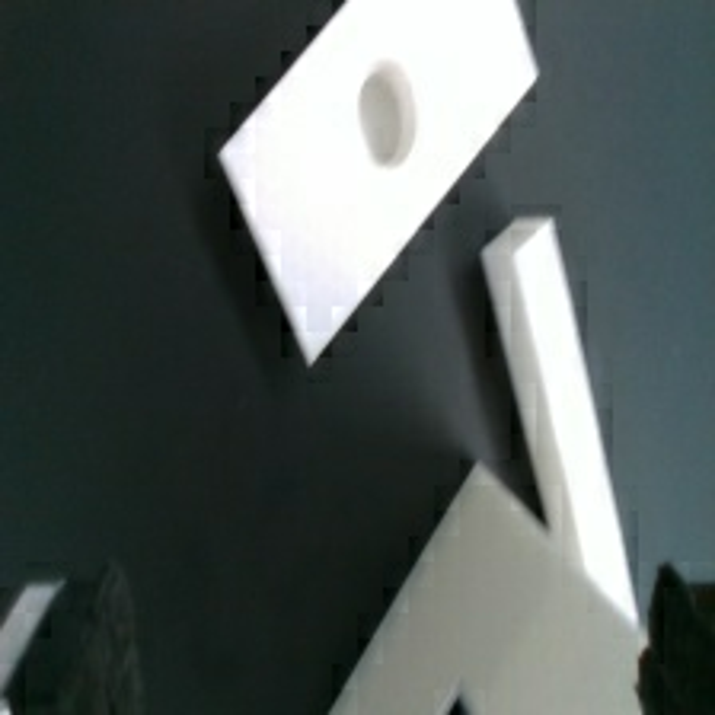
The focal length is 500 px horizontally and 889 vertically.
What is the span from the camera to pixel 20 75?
7.86 inches

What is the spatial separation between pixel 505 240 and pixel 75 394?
0.636 ft

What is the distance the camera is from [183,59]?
8.37 inches

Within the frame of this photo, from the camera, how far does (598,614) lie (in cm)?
16.5

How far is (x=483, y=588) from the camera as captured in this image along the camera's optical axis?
21.1 cm

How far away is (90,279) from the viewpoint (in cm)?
21.2

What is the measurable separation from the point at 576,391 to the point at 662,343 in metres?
0.081

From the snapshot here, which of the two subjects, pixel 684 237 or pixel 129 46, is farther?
pixel 684 237

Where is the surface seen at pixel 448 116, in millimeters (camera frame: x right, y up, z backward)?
(36, 55, -209)

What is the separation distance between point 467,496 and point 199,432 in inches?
5.07

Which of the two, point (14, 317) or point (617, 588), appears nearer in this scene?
point (14, 317)

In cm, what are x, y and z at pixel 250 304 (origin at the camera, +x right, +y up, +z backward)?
(-5.0, 1.2, -22.7)

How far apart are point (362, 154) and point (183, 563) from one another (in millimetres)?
130

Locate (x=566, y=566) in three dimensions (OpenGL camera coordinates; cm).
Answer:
(7.4, -4.4, -18.4)

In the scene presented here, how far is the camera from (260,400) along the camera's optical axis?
231 millimetres

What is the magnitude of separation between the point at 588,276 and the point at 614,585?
8.8 cm

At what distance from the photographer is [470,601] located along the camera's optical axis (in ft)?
0.702

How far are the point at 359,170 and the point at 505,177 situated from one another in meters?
0.087

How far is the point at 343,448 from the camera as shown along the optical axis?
0.242 m

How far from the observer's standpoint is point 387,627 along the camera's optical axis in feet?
0.818
